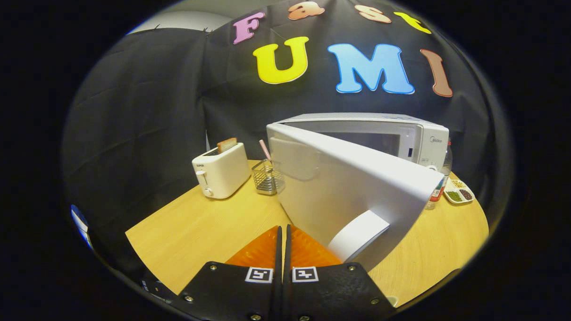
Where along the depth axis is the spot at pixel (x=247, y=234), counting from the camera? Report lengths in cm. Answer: 31.5 centimetres
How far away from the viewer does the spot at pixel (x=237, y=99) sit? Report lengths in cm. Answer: 76.7 centimetres
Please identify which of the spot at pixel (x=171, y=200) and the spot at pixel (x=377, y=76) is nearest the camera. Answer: The spot at pixel (x=377, y=76)
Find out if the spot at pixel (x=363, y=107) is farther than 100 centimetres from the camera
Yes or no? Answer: No
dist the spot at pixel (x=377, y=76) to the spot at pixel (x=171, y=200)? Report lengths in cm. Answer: 128.2 centimetres
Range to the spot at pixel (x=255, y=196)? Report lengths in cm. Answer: 48.1 centimetres
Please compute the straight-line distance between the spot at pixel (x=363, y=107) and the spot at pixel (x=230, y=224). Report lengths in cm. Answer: 67.9 centimetres
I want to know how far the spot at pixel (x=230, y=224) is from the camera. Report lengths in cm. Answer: 35.3 centimetres
